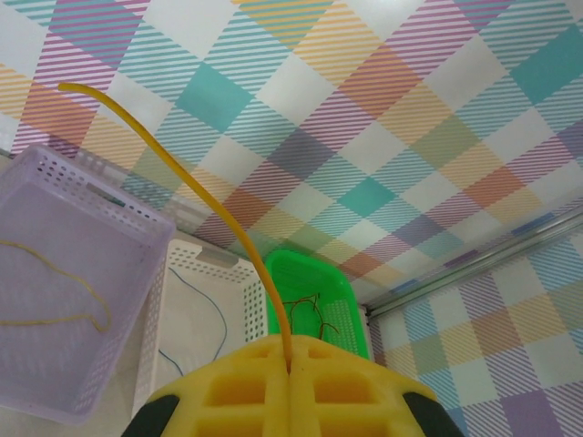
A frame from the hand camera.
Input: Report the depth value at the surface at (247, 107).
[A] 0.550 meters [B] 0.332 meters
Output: [A] 0.550 meters
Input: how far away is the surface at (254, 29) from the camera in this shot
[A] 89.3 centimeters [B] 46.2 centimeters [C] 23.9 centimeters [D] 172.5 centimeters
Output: [B] 46.2 centimeters
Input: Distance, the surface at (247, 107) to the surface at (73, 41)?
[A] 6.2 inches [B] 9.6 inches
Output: [B] 9.6 inches
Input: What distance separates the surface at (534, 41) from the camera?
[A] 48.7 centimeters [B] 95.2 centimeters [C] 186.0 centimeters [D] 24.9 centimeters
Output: [A] 48.7 centimeters
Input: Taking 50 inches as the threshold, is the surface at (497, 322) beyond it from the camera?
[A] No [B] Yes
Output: [A] No
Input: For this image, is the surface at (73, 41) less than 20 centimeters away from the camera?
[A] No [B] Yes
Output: [A] No
